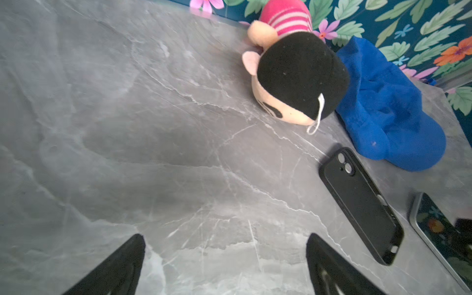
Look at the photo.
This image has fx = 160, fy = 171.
Tool tip moves 6.7 cm along its heading. Still short of the plush toy seen at <294, 76> afterwards? Reply YES or NO. YES
Are the gripper and the plush toy seen at <294, 76> aligned to within 5 cm? Reply YES or NO. NO
